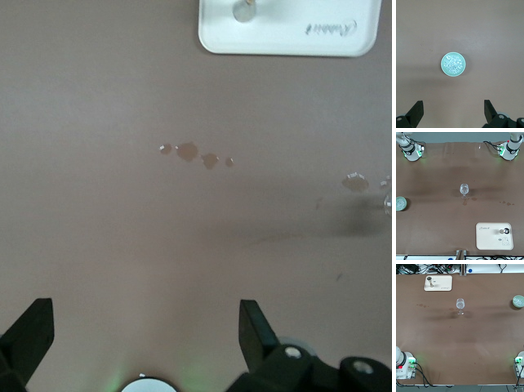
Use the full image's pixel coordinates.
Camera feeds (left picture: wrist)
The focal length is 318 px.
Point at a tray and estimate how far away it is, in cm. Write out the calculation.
Location: (286, 41)
Endpoints: (197, 28), (377, 28)
Apparent span = 377 - 197 = 180 px
Physical span ≈ 31.4 cm
Distance = focal length * physical span / apparent span = 318 * 31.4 / 180 = 55.5 cm
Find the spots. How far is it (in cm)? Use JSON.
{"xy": [188, 152], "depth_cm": 60.6}
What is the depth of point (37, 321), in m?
0.13
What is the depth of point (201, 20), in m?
0.56
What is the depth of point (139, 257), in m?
0.65
